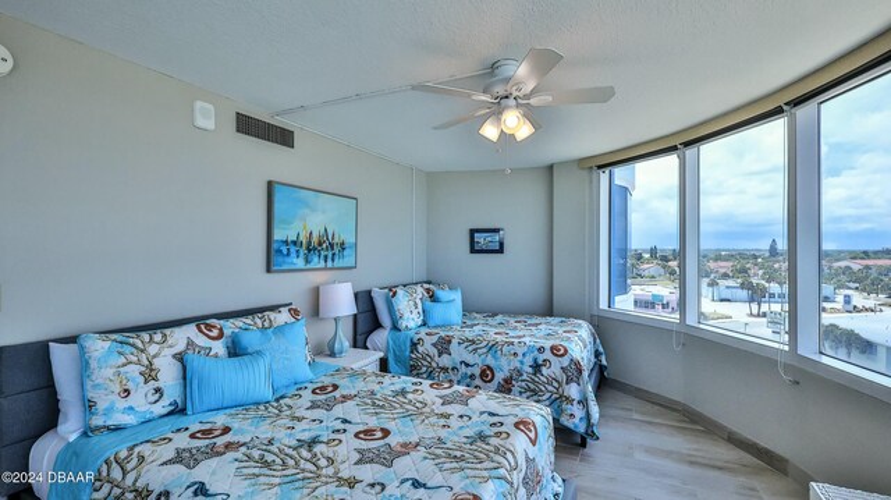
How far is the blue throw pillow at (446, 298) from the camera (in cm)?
407.4
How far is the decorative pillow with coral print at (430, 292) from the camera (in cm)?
427.0
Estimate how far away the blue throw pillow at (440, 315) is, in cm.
381.6
